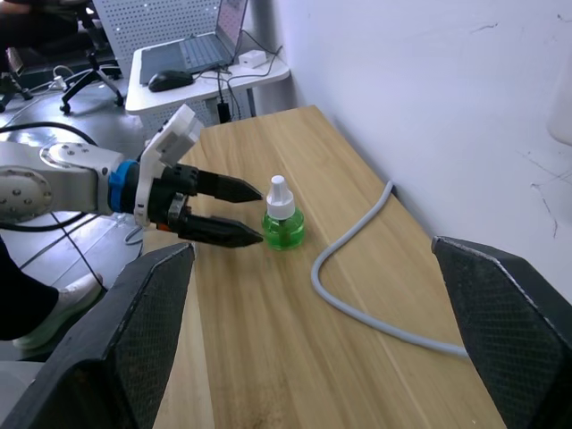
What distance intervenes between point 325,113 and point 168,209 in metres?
0.425

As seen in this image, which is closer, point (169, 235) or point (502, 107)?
point (502, 107)

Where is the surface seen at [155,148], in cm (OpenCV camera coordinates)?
(-11.6, -6.0, 30.6)

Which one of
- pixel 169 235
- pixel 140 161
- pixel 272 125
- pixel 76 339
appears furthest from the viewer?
pixel 272 125

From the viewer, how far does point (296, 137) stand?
1.829ft

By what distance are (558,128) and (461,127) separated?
144 mm

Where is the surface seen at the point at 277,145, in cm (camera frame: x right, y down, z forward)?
(-1.4, -11.1, 54.1)

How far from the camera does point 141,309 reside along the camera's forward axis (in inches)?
2.67

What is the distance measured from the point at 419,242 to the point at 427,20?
215 millimetres

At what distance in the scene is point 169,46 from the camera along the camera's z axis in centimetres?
110.8

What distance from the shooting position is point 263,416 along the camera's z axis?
24.6 cm

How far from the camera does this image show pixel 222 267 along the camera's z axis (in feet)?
1.161

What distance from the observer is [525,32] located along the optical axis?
0.749 feet

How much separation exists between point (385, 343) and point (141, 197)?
0.246 metres

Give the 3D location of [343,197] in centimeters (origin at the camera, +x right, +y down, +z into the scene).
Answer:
(7.0, -2.4, 42.5)

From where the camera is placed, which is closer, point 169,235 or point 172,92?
point 169,235

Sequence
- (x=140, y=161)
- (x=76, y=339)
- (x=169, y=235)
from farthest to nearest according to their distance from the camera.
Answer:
(x=169, y=235) → (x=140, y=161) → (x=76, y=339)

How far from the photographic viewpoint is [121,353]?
0.198 feet

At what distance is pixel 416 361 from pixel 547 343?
0.751 ft

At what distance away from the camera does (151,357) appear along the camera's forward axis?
0.072 metres

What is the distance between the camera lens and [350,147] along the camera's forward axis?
517mm

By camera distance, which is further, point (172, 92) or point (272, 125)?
point (172, 92)

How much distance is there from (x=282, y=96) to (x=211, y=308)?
0.769 metres
